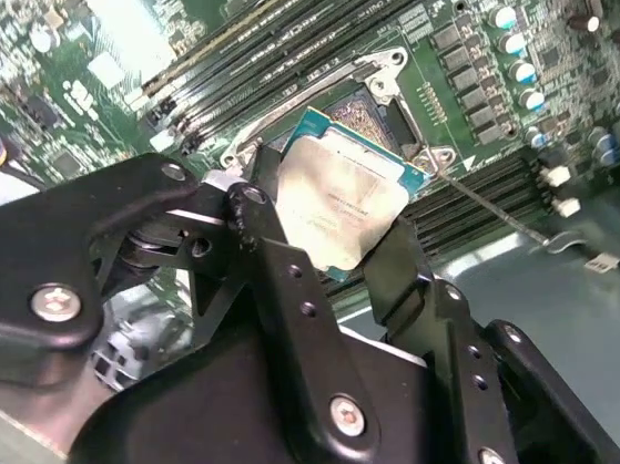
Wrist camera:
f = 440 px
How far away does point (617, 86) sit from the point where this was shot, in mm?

206 mm

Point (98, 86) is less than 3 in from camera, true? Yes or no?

No

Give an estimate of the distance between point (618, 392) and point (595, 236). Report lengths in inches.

3.4 in

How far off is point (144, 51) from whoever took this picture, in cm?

19.6 cm

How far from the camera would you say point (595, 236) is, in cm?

22.1 cm

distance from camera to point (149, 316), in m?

0.307 m

